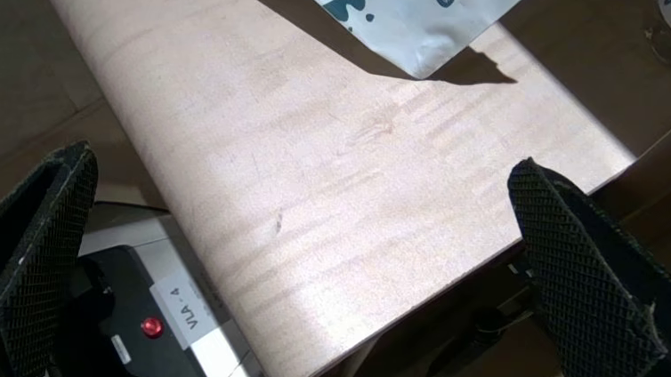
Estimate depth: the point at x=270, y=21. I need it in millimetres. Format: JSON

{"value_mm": 336}

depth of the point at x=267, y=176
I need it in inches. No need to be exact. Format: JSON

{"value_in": 12}

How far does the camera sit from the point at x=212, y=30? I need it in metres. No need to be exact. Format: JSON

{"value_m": 0.33}

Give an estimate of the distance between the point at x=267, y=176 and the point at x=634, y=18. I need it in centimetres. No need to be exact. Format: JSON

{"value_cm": 22}

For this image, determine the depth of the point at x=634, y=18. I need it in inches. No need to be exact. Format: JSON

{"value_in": 13}

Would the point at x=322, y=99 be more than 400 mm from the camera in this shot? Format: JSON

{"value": false}

